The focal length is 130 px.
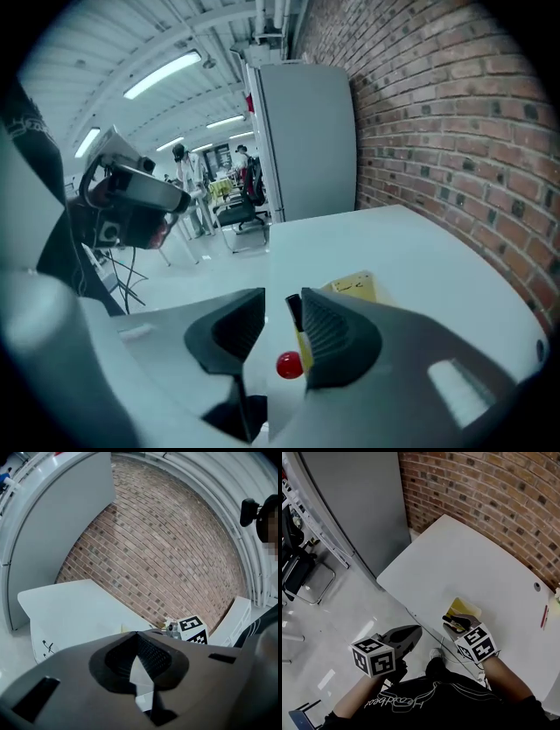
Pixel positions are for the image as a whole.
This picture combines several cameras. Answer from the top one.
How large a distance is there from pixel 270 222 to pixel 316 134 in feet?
5.76

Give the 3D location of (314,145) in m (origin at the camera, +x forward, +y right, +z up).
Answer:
(0.632, 0.179, 0.412)

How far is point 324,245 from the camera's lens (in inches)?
13.88

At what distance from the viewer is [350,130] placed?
1.962 ft

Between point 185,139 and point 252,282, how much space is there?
457.1 centimetres

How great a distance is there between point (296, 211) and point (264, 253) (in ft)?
3.06

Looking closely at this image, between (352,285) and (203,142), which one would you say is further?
(203,142)

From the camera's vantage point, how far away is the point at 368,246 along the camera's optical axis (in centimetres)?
31.3

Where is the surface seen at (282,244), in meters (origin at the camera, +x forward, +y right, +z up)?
(0.386, 0.009, -0.063)

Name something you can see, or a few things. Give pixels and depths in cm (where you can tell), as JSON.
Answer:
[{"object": "yellow pen holder", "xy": [354, 286], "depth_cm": 13.8}, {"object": "red round knob", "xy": [288, 365]}]

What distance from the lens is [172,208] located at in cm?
9.8

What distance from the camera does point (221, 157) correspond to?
3.62 metres

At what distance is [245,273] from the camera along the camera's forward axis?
1322 millimetres

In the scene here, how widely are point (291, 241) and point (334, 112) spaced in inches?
28.09

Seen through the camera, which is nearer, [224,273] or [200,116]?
[224,273]

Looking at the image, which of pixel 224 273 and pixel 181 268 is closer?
pixel 224 273

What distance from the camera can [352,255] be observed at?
0.986ft

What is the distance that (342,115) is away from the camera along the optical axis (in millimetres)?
558
